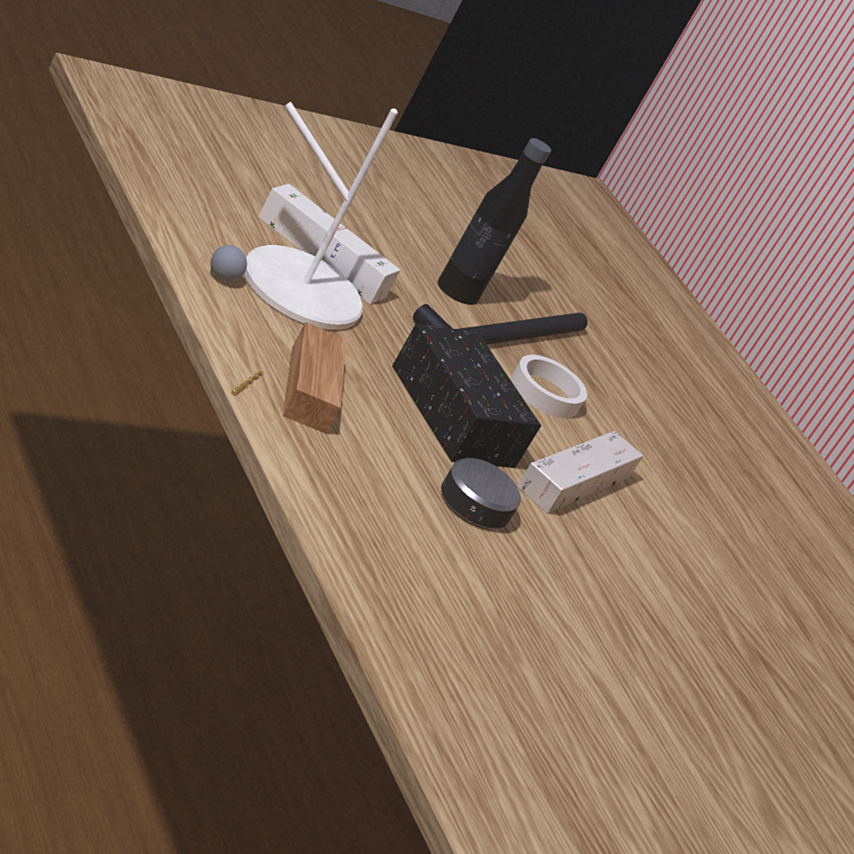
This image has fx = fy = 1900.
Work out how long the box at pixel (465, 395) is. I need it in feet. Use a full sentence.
Based on the photo, the length of the box at pixel (465, 395) is estimated at 0.7 ft.
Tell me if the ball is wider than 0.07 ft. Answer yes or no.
Yes
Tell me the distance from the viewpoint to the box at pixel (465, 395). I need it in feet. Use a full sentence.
The camera sees the box at pixel (465, 395) at a depth of 7.0 ft.
